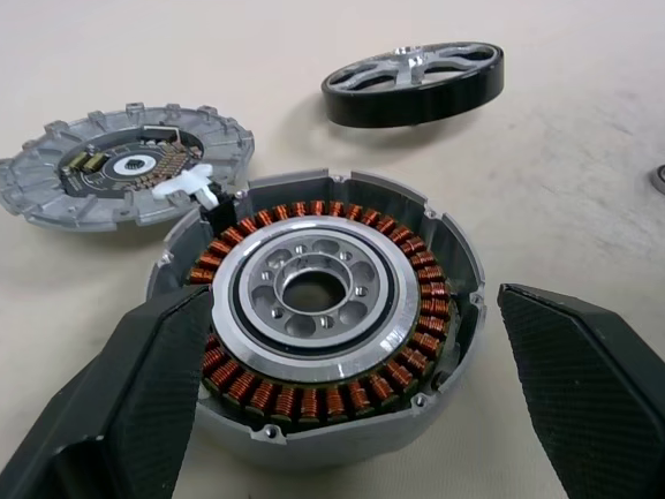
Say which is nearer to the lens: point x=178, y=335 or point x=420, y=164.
point x=178, y=335
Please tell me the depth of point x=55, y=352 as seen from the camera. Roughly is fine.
about 5 in
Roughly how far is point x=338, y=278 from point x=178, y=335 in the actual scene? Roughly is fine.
about 2 in
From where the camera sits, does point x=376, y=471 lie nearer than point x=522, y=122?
yes
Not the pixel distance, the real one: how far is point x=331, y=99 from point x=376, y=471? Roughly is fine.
about 6 in
